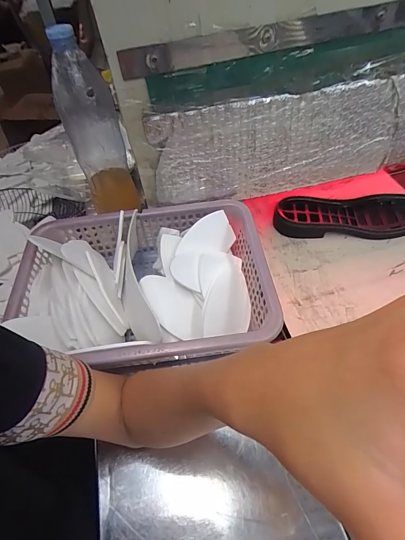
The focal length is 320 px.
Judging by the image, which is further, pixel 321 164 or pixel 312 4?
pixel 321 164

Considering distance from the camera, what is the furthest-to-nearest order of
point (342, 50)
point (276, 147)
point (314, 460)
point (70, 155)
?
1. point (70, 155)
2. point (276, 147)
3. point (342, 50)
4. point (314, 460)

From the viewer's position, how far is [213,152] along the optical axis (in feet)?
1.505

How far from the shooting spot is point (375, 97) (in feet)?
1.447

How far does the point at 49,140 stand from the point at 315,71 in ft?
1.760

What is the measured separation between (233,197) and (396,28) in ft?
0.937

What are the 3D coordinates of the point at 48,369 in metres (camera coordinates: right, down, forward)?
(-0.124, 0.081, 0.259)

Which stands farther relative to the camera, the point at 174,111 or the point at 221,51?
the point at 174,111

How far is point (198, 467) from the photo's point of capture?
1.148 feet

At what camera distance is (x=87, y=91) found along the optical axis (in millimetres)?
413

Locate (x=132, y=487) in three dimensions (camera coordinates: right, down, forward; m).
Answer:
(-0.073, 0.227, 0.335)

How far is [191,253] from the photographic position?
1.483 ft

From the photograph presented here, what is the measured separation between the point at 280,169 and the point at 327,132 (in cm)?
8.1

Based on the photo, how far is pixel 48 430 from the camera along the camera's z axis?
0.257 m

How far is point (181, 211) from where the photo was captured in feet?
1.627

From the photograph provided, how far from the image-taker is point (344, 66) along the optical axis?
1.345ft

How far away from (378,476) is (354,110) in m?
0.475

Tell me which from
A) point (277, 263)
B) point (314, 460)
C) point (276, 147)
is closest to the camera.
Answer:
point (314, 460)

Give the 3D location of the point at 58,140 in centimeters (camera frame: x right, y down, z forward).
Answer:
(-30.4, -27.5, 68.1)

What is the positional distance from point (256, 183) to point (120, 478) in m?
0.430

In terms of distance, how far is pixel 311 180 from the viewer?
518 millimetres

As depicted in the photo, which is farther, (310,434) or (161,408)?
(161,408)

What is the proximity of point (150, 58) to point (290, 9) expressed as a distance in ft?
0.532
